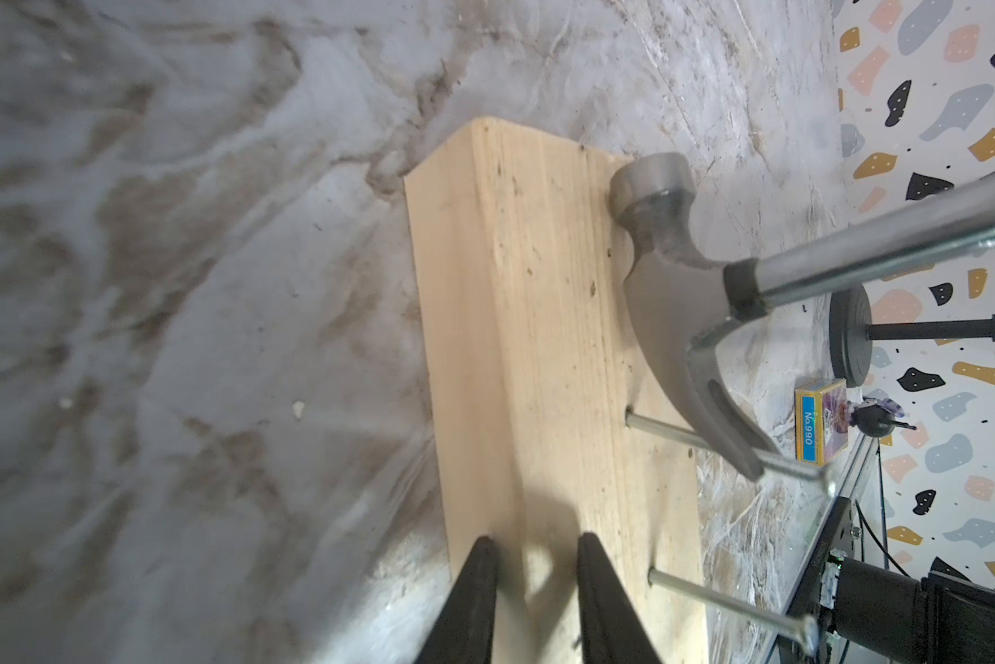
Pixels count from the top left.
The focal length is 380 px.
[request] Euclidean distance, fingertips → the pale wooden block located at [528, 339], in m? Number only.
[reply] 0.051
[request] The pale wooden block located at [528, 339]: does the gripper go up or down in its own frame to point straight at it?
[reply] up
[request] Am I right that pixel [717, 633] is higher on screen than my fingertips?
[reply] no
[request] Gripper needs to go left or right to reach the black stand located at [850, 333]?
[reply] right
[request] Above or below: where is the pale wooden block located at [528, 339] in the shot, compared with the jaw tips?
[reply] above
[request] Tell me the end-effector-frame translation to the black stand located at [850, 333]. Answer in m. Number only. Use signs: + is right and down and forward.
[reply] (0.329, 0.085, 0.293)
